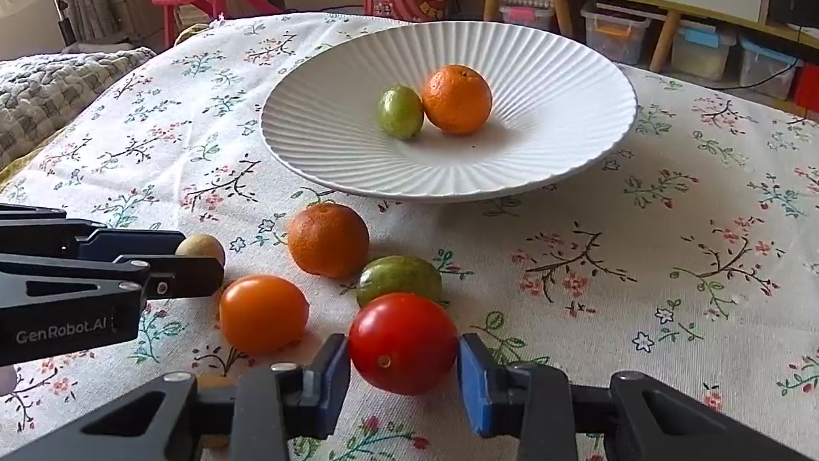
Which direction, right or left in the image, do you nudge the small green fruit at x=400, y=113 to move it nearer the orange tomato at x=262, y=308?
left
From the camera's view, the space between the small green fruit at x=400, y=113 and the orange tomato at x=262, y=308 lies on which side of the orange tomato at x=262, y=308, right or left?
right
If the orange tomato at x=262, y=308 and the small green fruit at x=400, y=113 swapped places, would the orange tomato at x=262, y=308 end up farther from the camera than it is now?
yes
If the orange tomato at x=262, y=308 is ranked as less distant from the camera than the small green fruit at x=400, y=113, is that ranking correct or wrong?
correct
